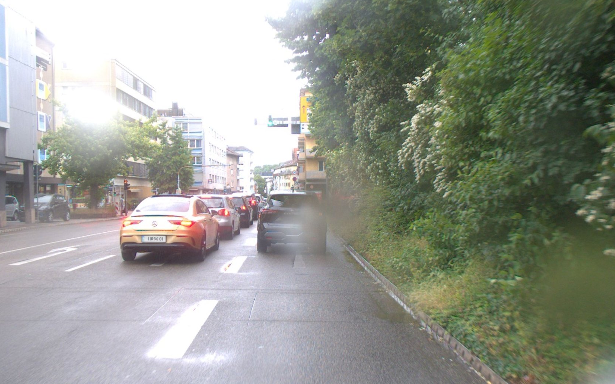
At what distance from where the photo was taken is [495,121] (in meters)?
5.87

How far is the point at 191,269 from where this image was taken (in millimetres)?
12264

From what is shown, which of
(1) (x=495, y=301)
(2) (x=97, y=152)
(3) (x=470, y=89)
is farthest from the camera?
(2) (x=97, y=152)

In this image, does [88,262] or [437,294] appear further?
[88,262]

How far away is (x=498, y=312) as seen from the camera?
6.07 meters

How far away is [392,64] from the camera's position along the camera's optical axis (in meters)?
11.1

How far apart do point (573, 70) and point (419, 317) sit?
14.3 ft

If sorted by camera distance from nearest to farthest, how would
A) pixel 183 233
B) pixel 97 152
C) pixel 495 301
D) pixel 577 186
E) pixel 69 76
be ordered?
pixel 577 186 → pixel 495 301 → pixel 183 233 → pixel 97 152 → pixel 69 76

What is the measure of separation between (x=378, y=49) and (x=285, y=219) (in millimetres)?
5069

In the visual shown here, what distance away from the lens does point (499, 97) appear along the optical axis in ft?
18.9

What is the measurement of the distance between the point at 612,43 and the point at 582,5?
0.54m

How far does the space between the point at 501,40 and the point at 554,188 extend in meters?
1.42

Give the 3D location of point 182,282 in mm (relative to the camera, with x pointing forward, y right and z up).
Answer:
(10269, -2147, -1487)

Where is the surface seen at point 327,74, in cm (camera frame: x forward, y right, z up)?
(1756, 58, 329)

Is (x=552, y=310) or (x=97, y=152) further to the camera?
(x=97, y=152)

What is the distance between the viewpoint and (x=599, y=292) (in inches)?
195

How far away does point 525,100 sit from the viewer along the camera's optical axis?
494 cm

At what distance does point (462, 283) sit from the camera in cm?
692

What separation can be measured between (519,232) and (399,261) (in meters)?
3.92

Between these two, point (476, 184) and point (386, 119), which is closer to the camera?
point (476, 184)

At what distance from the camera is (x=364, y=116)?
13447 mm

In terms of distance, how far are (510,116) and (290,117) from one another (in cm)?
4544

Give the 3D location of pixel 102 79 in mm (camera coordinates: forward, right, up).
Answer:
(76554, -26330, 13822)
